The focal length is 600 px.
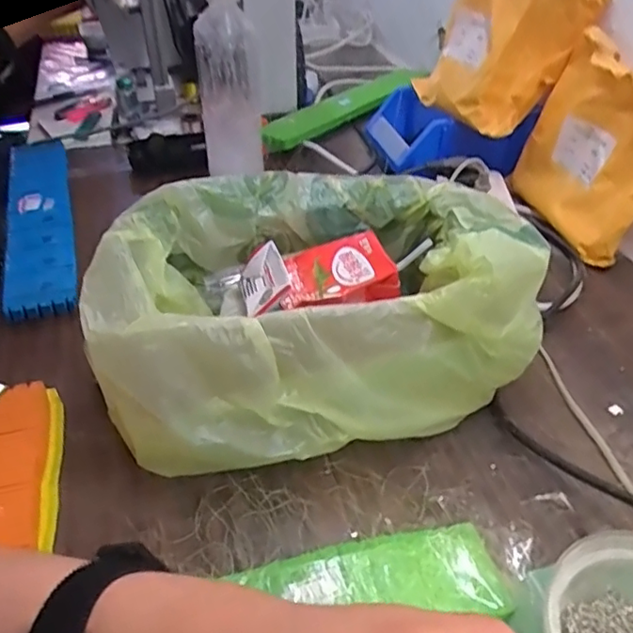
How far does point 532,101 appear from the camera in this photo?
2.034ft

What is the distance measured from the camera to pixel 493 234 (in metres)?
0.34

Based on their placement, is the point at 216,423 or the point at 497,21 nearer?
the point at 216,423

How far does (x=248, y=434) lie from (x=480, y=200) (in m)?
0.23

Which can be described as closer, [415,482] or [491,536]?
[491,536]

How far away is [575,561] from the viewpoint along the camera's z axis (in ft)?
0.95

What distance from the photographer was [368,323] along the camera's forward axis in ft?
1.16

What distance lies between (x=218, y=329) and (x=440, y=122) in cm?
40.5

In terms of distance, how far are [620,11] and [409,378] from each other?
0.44 m

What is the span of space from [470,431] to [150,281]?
24.5 cm

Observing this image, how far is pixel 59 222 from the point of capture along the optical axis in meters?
0.64

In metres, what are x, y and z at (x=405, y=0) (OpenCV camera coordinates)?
(0.144, -0.510, 0.978)

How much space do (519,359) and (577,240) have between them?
233mm

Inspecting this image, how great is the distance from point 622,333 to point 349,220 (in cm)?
25.5

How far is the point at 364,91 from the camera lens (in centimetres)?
84.2

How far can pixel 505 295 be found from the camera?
35.1 centimetres

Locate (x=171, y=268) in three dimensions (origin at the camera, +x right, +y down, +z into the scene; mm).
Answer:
(-103, -34, 426)

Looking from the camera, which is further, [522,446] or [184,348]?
[522,446]

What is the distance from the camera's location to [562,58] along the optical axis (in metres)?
0.59

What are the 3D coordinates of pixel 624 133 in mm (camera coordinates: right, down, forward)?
(273, -162, 532)

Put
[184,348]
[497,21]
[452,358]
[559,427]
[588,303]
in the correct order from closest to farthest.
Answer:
[184,348] < [452,358] < [559,427] < [588,303] < [497,21]

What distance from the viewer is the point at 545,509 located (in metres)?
0.37

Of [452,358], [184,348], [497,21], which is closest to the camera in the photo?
[184,348]
